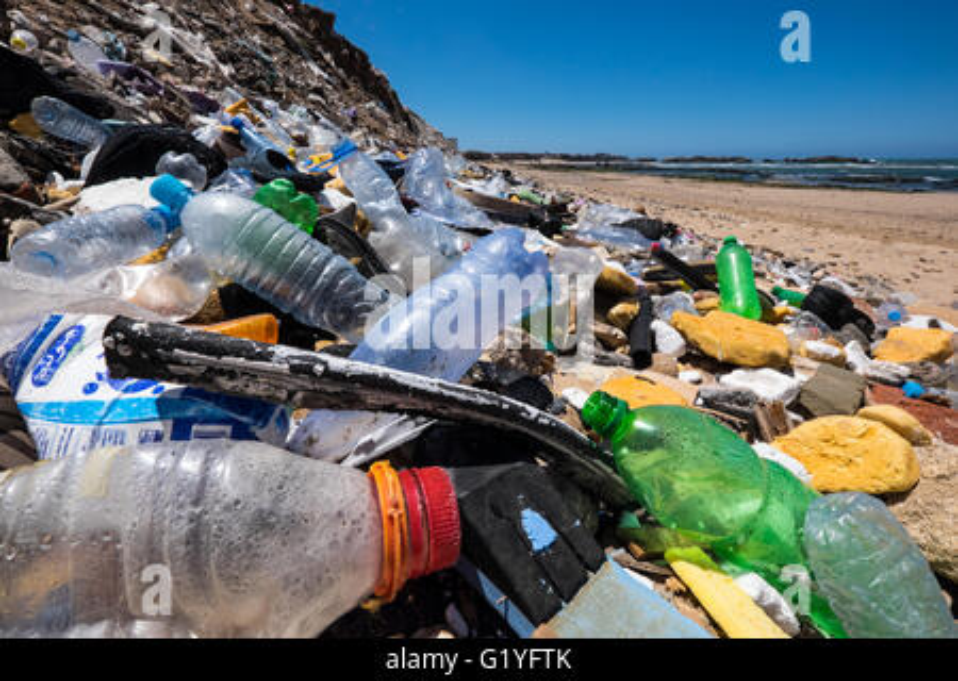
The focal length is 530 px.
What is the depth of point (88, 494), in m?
0.243
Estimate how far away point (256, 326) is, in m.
0.356
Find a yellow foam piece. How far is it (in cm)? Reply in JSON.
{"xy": [722, 596], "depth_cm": 29.4}
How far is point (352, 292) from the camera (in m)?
0.503
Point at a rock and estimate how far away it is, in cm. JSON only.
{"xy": [852, 456], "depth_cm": 41.5}
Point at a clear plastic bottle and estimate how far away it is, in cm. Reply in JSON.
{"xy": [433, 339], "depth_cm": 40.8}
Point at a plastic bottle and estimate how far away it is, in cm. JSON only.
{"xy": [709, 488], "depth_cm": 34.7}
